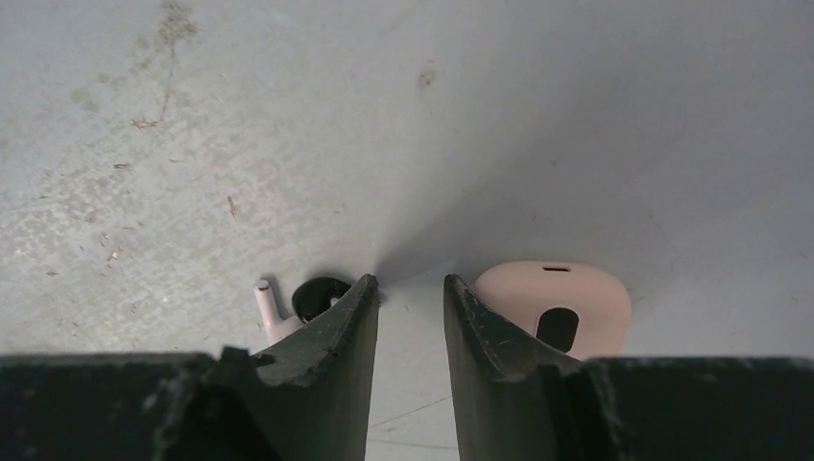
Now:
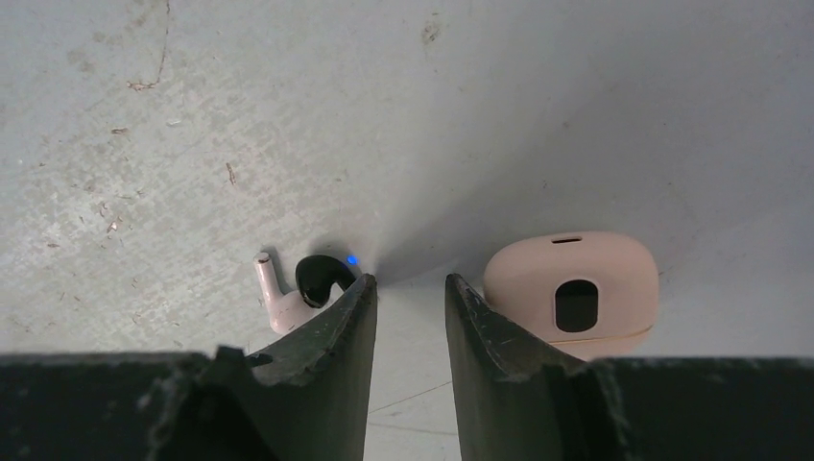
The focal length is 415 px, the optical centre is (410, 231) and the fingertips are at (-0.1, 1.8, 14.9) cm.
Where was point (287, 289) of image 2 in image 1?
[286, 314]
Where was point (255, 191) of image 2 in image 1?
[256, 222]
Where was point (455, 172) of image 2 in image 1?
[449, 204]
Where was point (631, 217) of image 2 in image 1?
[614, 248]
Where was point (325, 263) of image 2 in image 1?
[324, 284]
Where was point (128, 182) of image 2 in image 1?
[129, 214]
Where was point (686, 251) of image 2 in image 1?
[664, 278]
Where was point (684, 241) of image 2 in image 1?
[663, 269]
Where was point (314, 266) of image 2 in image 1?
[314, 287]
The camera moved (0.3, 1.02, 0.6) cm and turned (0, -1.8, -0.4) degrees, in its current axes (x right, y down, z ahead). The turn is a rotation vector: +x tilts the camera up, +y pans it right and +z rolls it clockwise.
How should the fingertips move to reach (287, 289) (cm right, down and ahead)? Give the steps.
In image 1: (286, 314)
Lens distortion: small
With the camera's turn undone = (286, 314) rotated by (0, 1.8, 0.4) degrees = (300, 312)
Disparity in y = 312 - 289 = 23 px
Pixels from centre = 312 - 231 = 81 px
Depth = (focal length · move down - pixels from centre · move ahead) / disparity = (415 · 1.02 - 81 · 0.6) / 23 = (423.3 - 48.6) / 23 = 374.7 / 23 = 16.3 cm
Right of the camera = (x - centre x) · depth / focal length = (287 - 410) · 16.3 / 415 = -4.8 cm
Down from the camera = (y - centre y) · depth / focal length = (289 - 231) · 16.3 / 415 = 2.3 cm
From the fingertips = (right, down, depth) - fingertips = (-4.8, 2.3, 16.3) - (-0.1, 1.8, 14.9) = (-4.7, 0.5, 1.4) cm
Between the fingers? maybe
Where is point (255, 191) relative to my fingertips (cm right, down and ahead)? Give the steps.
In image 1: (256, 222)
Lens distortion: small
With the camera's turn undone = (256, 222) rotated by (0, 1.8, 0.4) degrees = (271, 221)
Disparity in y = 221 - 191 = 30 px
Pixels from centre = 221 - 231 = -10 px
Depth = (focal length · move down - pixels from centre · move ahead) / disparity = (415 · 1.02 - (-10) · 0.6) / 30 = (423.3 - (-6)) / 30 = 429.3 / 30 = 14.3 cm
Right of the camera = (x - centre x) · depth / focal length = (255 - 410) · 14.3 / 415 = -5.3 cm
Down from the camera = (y - centre y) · depth / focal length = (191 - 231) · 14.3 / 415 = -1.4 cm
From the fingertips = (right, down, depth) - fingertips = (-5.3, -1.4, 14.3) - (-0.1, 1.8, 14.9) = (-5.2, -3.2, -0.6) cm
Between the fingers? no
